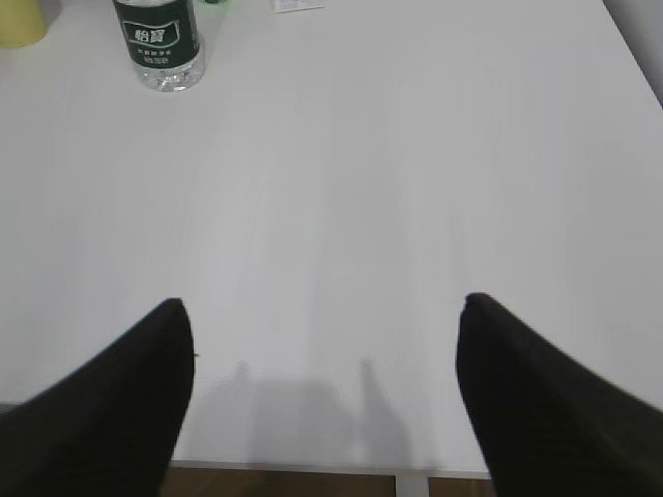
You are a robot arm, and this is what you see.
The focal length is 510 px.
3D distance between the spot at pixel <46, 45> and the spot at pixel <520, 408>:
51 cm
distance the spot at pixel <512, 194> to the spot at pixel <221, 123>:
23 cm
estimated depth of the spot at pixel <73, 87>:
42 cm
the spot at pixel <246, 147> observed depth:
39 cm
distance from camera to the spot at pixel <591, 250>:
33 cm
